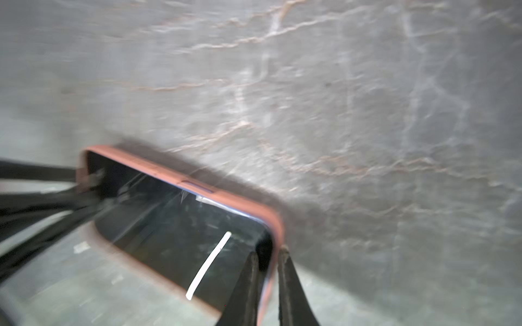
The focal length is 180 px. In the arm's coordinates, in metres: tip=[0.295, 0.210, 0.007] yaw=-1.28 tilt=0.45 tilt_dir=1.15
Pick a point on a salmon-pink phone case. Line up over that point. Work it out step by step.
Salmon-pink phone case: at (252, 208)
Going straight down, the gripper lands at: (265, 261)
Error right in the image ≈ -0.006 m
Error up in the image ≈ 0.026 m
Image right, in the arm's axes = (cos(yaw), sin(yaw)) = (cos(-1.28), sin(-1.28)) = (0.287, -0.958)
Image up, in the arm's axes = (-sin(yaw), cos(yaw)) = (0.958, 0.287)
Move = error right * image right + error up * image up = -0.006 * (0.287, -0.958) + 0.026 * (0.958, 0.287) = (0.023, 0.013) m
Target = tip + move = (0.295, 0.210) + (0.023, 0.013) = (0.318, 0.223) m
Length of the move = sqrt(0.023^2 + 0.013^2) = 0.026 m
Lined up to begin with (within 0.02 m)? 0.026 >= 0.02, so no
